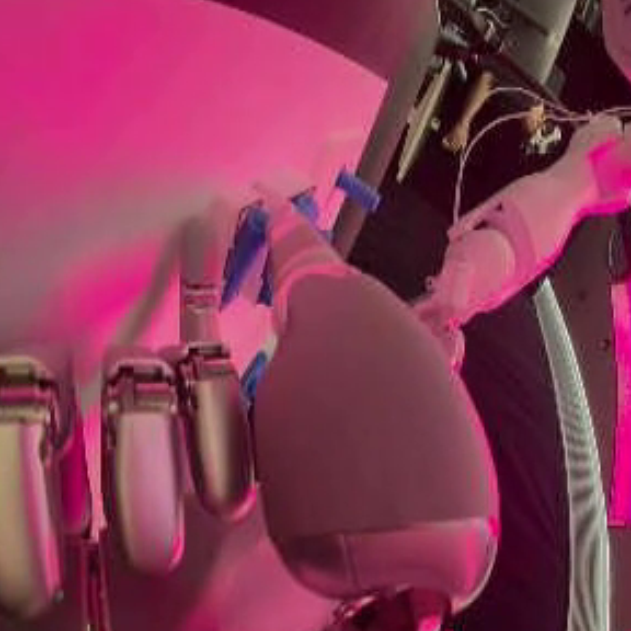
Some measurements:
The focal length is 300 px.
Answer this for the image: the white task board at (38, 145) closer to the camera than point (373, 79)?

yep

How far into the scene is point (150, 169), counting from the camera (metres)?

roughly 0.081 metres

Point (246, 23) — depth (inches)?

roughly 3.3 inches

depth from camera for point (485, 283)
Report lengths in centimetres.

roughly 38.4 centimetres

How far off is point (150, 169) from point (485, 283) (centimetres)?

roughly 42.1 centimetres

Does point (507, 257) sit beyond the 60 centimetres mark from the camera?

nope

